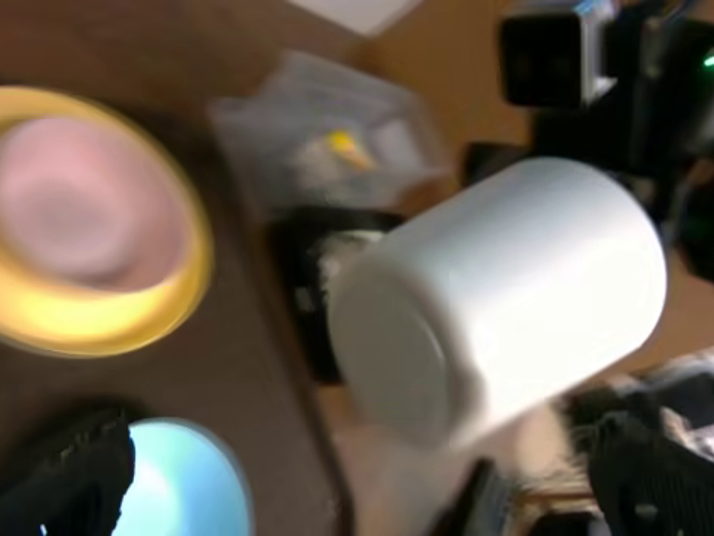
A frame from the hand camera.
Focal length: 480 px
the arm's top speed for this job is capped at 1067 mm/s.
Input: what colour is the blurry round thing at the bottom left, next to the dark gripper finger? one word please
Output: blue
Input: Give me the range from the camera to the surface at (594, 323). Use millimetres. Number only.
Output: 132
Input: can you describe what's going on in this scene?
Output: a smooth white cylinder is close to the camera, above the edge of a dark tabletop. on the left there's a yellow round dish with something pink in it, and a light blue round item sits below. the background is blurry, with a clear plastic container and some clutter.
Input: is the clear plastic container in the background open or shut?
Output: it looks open, with something yellow visible inside.
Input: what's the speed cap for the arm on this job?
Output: 1067 mm/s
